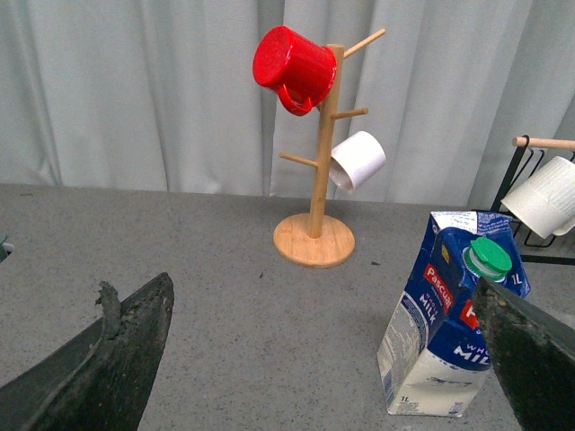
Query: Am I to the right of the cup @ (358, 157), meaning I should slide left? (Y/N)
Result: N
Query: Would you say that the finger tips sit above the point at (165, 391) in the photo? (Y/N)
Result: Y
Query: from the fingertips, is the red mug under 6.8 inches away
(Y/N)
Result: N
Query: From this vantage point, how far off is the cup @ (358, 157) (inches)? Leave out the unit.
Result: 19.5
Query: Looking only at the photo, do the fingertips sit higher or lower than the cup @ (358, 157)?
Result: lower
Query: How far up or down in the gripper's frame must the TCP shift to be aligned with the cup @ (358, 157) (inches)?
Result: down by 4.1
